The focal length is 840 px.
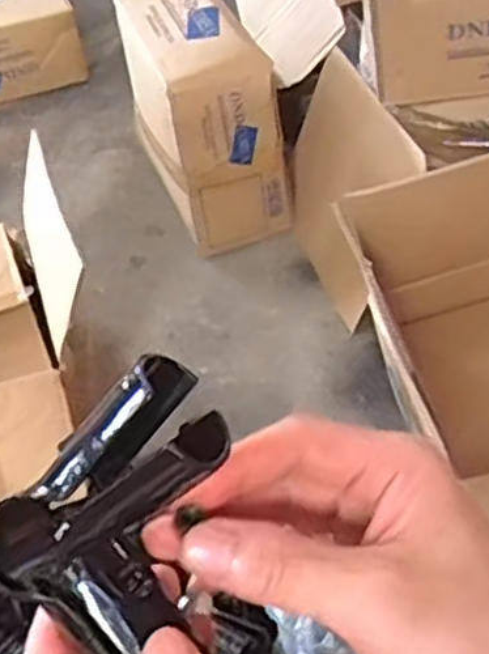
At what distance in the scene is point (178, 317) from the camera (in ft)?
3.678

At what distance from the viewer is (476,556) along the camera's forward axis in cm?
27.2

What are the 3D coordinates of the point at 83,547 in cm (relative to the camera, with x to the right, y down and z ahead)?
(-4.9, 6.6, 27.5)

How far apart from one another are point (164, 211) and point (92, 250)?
4.79 inches

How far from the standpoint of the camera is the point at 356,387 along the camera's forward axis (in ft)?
3.371

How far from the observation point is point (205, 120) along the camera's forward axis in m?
1.051

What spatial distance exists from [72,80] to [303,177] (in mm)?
611

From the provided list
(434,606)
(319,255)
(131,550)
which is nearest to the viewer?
(434,606)

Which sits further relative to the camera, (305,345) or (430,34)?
(305,345)

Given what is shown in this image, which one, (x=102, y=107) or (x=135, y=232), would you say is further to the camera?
(x=102, y=107)

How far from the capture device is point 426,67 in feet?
2.982

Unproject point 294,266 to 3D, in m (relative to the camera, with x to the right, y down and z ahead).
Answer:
(0.071, -0.087, 1.191)

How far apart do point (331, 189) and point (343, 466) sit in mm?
920

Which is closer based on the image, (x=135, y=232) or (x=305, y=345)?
(x=305, y=345)

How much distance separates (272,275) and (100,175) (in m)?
0.394

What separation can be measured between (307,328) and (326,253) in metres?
0.130

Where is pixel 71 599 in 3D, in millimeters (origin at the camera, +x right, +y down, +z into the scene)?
(-52, 82, 275)

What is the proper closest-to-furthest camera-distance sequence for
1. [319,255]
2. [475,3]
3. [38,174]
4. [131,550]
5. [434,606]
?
[434,606] < [131,550] < [475,3] < [38,174] < [319,255]

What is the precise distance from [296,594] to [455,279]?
2.259 ft

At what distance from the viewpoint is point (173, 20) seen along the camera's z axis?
113.4 cm

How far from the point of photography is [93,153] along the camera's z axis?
1.460 meters

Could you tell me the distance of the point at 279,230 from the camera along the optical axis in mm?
1206

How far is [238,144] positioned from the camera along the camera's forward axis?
109.0cm
